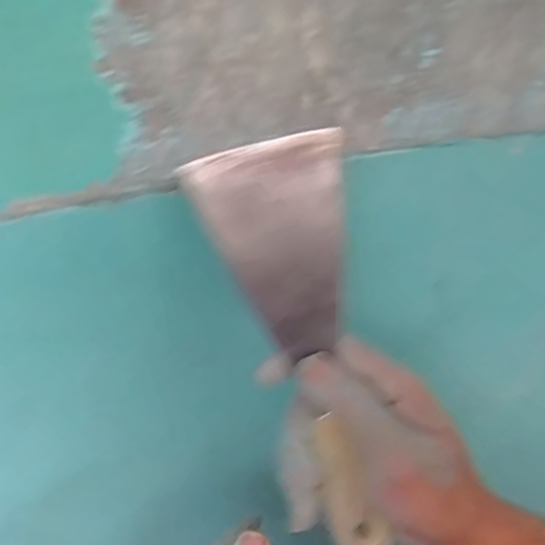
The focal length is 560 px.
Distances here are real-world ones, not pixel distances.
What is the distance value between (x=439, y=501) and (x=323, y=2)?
0.219 meters

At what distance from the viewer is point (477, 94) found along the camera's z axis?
0.275 meters

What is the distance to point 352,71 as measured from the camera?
25.4cm

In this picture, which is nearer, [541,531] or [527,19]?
[527,19]

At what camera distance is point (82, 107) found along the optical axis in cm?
24.0

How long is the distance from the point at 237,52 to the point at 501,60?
127 millimetres

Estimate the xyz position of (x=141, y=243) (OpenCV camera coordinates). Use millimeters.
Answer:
(-67, -15, 285)

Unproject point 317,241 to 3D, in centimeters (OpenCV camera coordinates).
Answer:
(2.1, -1.5, 26.3)

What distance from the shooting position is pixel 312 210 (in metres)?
0.261

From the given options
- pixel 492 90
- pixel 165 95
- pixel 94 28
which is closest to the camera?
pixel 94 28

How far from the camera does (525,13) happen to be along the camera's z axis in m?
0.253

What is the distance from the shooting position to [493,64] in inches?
10.50

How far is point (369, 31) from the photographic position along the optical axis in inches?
9.62

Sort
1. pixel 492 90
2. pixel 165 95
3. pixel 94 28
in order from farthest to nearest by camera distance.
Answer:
1. pixel 492 90
2. pixel 165 95
3. pixel 94 28

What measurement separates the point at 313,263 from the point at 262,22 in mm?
108

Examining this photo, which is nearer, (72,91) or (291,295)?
(72,91)

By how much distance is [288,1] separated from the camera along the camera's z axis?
229 millimetres

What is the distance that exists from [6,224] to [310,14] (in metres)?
0.170

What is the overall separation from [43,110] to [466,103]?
19.8cm

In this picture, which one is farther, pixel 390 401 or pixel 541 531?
pixel 541 531

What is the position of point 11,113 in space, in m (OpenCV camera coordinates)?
(-0.111, -0.067, 0.235)

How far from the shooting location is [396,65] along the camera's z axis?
0.845ft

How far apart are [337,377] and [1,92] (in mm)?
189
